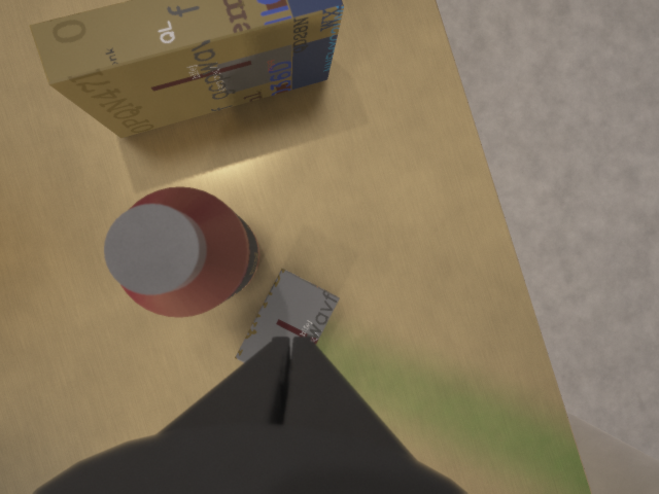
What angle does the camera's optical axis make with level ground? 84°.
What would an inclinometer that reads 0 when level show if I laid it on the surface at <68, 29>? 0°.
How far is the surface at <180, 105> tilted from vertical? 0°.
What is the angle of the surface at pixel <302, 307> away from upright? 90°.
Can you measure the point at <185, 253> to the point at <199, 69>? 11.1 cm.
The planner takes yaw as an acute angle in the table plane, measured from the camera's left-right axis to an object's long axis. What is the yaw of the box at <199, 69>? 18°.
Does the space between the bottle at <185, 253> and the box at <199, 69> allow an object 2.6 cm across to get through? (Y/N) Y.
